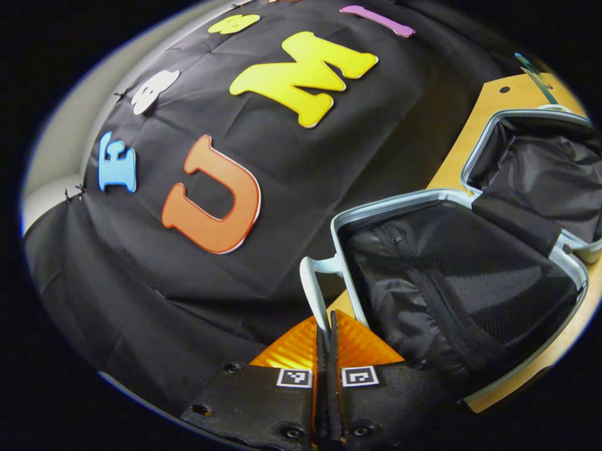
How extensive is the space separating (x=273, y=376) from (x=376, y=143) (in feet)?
1.597

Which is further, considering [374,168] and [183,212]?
[183,212]

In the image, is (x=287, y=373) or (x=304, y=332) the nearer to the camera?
(x=287, y=373)

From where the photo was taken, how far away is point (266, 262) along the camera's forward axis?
1.648 feet

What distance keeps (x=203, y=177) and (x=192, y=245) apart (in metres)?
0.214

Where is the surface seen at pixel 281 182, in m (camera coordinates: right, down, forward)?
(-0.046, -0.112, 0.452)

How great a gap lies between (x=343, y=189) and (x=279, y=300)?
1.269ft

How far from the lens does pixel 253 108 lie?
41.0 centimetres

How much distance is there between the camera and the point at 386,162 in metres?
0.420

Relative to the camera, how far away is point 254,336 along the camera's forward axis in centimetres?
54.1

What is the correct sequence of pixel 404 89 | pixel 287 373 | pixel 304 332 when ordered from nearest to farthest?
pixel 287 373, pixel 304 332, pixel 404 89

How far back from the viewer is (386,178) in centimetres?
43.2

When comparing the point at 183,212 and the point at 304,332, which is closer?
the point at 304,332

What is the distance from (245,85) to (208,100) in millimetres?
115

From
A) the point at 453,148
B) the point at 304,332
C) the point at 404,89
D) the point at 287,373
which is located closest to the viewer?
the point at 287,373

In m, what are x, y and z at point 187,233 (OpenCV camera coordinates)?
(-0.326, 0.023, 0.511)

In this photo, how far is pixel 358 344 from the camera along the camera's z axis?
91 millimetres

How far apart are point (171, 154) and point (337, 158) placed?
469 mm

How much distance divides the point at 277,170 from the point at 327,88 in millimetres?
264

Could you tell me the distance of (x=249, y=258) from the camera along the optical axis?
1.653 feet

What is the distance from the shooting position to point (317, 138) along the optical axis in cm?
41.6

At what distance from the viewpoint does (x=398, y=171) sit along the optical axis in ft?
1.399

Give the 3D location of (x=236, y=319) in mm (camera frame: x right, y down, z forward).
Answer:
(-212, 330, 544)
